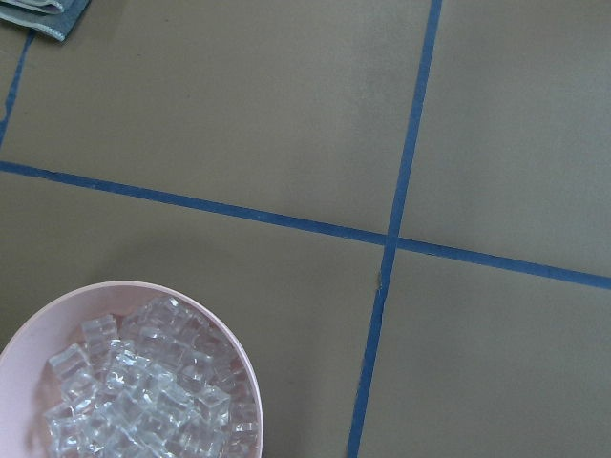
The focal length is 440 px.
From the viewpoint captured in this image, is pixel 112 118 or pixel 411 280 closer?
pixel 411 280

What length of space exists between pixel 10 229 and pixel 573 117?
1.794ft

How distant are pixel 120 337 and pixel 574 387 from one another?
38.3cm

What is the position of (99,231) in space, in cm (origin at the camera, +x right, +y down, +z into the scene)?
(-19.9, 0.4, 42.4)

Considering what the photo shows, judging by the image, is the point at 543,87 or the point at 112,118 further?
the point at 112,118

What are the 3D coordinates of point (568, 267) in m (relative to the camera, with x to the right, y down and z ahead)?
(0.230, 0.035, 0.387)

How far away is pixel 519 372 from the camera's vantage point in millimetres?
378

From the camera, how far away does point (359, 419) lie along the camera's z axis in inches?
15.02

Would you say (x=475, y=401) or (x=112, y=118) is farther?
(x=112, y=118)

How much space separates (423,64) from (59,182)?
1.224 feet

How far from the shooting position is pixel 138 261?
41.7cm

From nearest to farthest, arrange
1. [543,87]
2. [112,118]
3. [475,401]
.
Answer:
[475,401], [543,87], [112,118]

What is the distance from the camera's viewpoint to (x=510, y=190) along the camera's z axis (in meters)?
0.400

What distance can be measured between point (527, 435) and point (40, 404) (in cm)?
40.1

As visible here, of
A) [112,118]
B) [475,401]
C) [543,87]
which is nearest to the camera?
[475,401]

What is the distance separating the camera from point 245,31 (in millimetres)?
444

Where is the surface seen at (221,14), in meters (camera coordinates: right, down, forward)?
(-0.086, -0.217, 0.449)

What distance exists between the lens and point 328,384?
1.272 ft

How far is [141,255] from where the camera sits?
16.44 inches

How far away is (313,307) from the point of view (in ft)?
1.306

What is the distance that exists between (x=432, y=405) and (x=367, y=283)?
0.383 feet

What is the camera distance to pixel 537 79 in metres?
0.414

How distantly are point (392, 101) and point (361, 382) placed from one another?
0.260 meters
